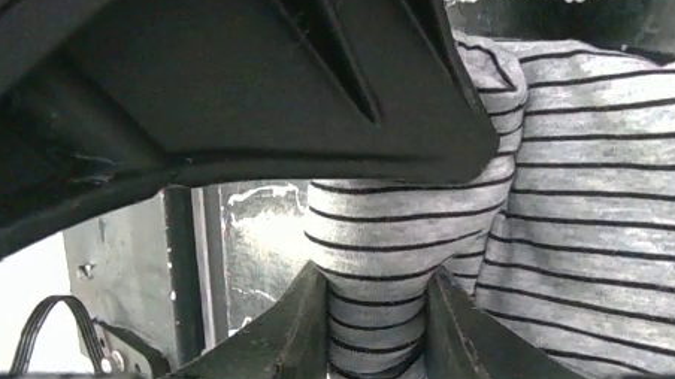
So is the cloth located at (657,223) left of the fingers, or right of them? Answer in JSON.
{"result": "right"}
